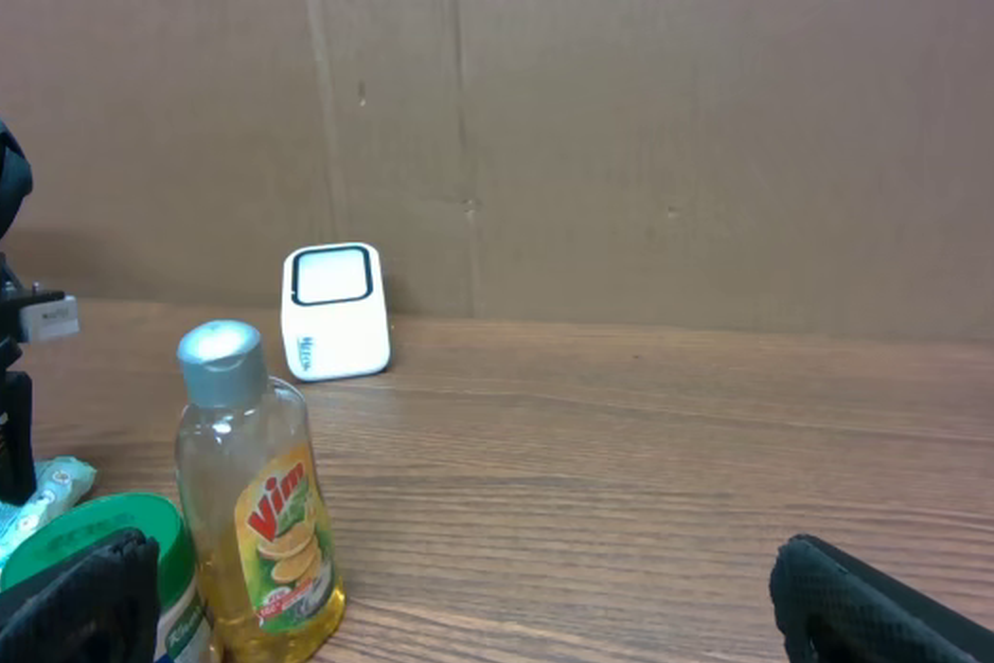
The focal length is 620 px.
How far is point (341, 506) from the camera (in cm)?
39.2
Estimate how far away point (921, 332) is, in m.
0.548
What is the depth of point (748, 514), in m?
0.367
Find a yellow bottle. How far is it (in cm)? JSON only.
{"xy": [245, 457], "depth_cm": 24.4}
